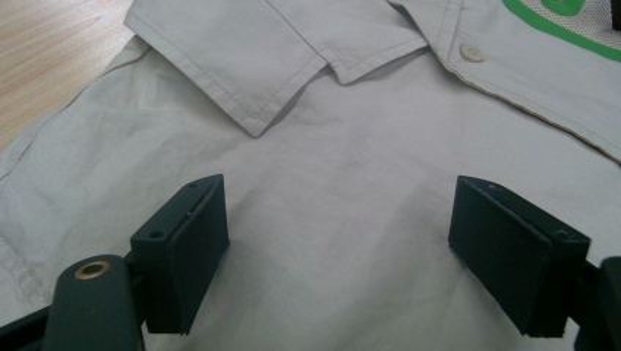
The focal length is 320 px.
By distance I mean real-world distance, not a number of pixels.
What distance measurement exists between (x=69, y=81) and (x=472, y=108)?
0.171m

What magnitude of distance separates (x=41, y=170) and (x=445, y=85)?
150 mm

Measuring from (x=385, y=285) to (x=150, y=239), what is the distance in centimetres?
6.5

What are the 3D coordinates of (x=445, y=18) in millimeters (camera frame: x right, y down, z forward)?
(60, -70, 141)

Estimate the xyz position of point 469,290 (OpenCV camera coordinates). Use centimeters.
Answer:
(4.6, 3.3, 9.1)

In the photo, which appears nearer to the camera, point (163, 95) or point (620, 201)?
point (620, 201)

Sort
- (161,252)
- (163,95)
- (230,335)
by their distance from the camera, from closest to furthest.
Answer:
(161,252) < (230,335) < (163,95)

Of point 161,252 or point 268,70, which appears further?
point 268,70

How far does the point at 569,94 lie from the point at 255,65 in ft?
0.409

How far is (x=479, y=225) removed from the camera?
77mm

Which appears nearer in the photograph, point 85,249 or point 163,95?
point 85,249

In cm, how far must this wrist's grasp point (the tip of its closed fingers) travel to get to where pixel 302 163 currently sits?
1.7

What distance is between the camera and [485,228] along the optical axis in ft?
0.247

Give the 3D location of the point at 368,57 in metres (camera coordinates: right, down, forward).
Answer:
(0.024, -0.049, 0.132)

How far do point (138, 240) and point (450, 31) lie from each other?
142mm

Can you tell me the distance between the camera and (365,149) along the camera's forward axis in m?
0.116

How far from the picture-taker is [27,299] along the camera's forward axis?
0.093 metres

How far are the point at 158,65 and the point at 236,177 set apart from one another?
65 millimetres

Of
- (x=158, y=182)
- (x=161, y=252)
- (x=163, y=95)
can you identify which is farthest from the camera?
(x=163, y=95)

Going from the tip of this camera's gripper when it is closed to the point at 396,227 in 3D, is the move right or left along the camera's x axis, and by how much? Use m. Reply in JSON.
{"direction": "right", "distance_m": 0.018}

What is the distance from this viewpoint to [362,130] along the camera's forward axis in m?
0.120

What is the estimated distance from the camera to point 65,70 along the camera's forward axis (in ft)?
0.470

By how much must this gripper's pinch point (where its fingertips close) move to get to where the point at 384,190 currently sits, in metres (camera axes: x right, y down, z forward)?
(0.016, -0.002, -0.005)

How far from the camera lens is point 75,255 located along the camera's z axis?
0.300 ft

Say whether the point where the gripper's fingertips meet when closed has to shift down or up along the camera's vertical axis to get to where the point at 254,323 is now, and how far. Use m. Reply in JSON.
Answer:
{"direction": "down", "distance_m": 0.034}

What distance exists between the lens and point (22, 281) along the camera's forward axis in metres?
0.094

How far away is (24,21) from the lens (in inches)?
6.34
